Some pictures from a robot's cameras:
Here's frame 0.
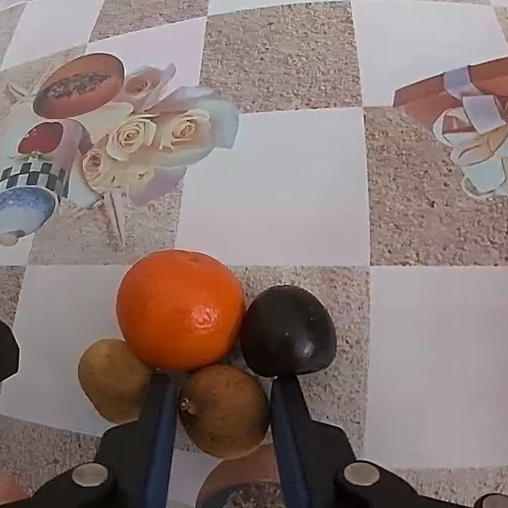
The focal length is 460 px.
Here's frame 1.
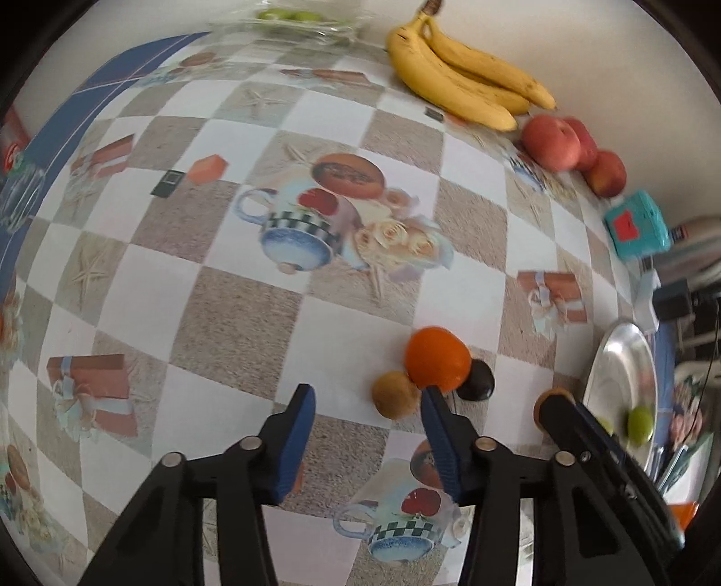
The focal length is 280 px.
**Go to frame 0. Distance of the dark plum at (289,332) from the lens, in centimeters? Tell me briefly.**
That's 11.4 centimeters.

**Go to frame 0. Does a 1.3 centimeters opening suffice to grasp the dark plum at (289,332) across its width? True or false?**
False.

